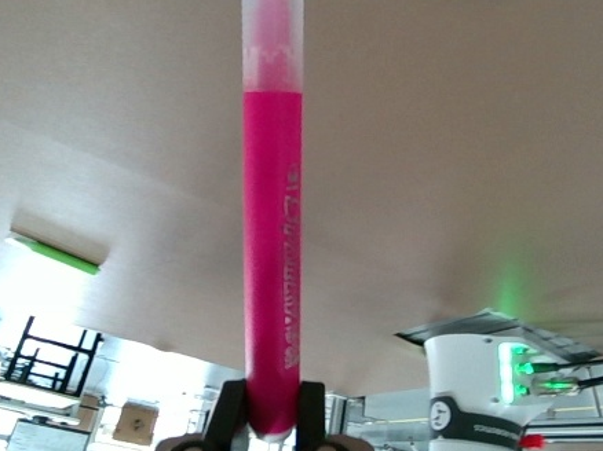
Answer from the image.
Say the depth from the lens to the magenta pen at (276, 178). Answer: 12.1 cm.
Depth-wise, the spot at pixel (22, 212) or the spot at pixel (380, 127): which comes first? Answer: Should be the spot at pixel (380, 127).
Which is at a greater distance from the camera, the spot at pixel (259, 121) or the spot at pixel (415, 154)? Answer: The spot at pixel (415, 154) is the more distant one.
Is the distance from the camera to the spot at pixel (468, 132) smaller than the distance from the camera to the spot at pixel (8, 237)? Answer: Yep
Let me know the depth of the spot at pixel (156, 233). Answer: Somewhere near 63.3 cm.
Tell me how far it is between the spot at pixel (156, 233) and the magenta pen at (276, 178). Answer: That's roughly 53.9 cm.
